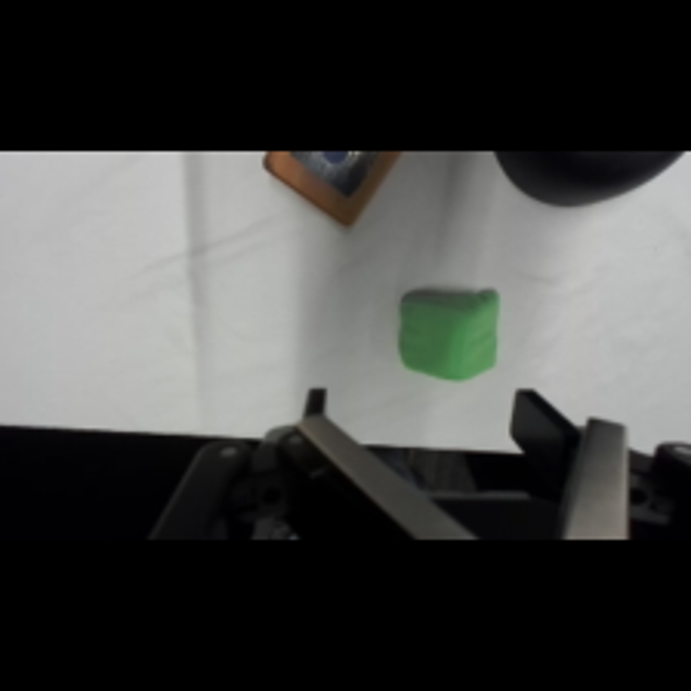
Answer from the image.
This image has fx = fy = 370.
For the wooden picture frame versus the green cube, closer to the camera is the wooden picture frame.
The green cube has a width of 93 mm.
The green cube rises 49 mm from the table.
